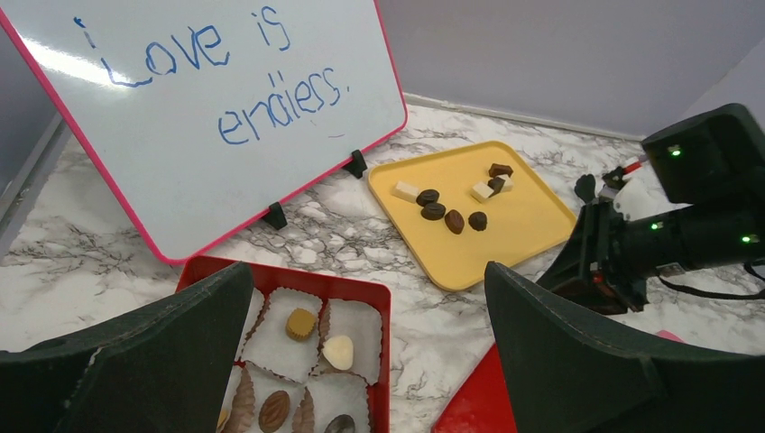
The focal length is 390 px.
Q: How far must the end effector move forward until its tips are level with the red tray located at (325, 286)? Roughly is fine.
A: Around 13 centimeters
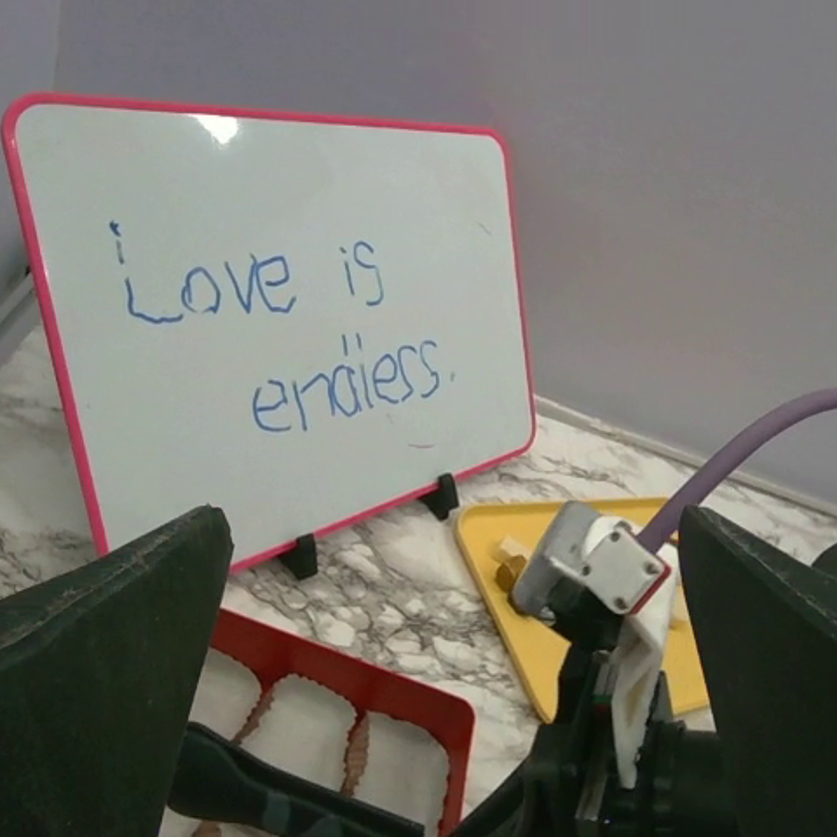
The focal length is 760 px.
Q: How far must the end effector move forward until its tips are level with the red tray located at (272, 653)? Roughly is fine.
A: Around 11 centimeters
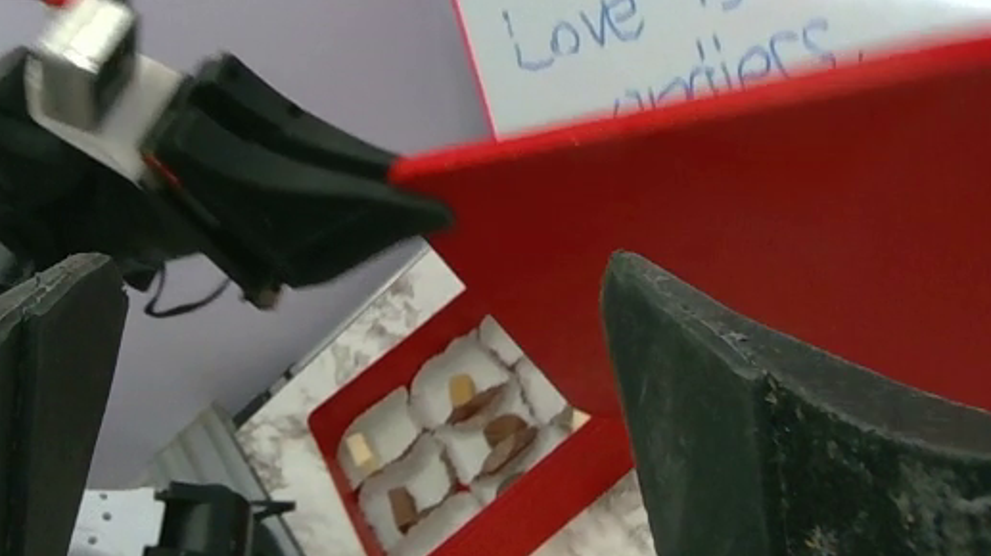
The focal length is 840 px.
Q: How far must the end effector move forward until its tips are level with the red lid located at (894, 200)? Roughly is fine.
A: Around 8 centimeters
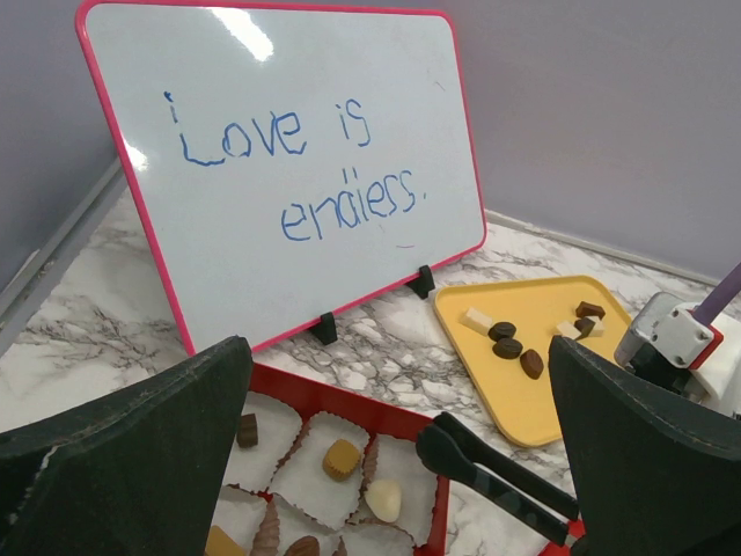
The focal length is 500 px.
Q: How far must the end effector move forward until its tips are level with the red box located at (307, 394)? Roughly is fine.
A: Around 12 centimeters
